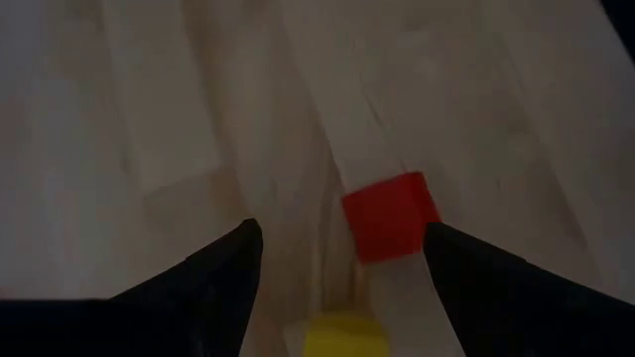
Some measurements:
To line up with the red block near (x=390, y=215), the gripper must shift right.
Straight-line range from the fingertips to the yellow block near (x=341, y=335): 1.3 inches.
The red block near (x=390, y=215) lies ahead of the gripper tips, along the gripper axis, by 0.7 inches.
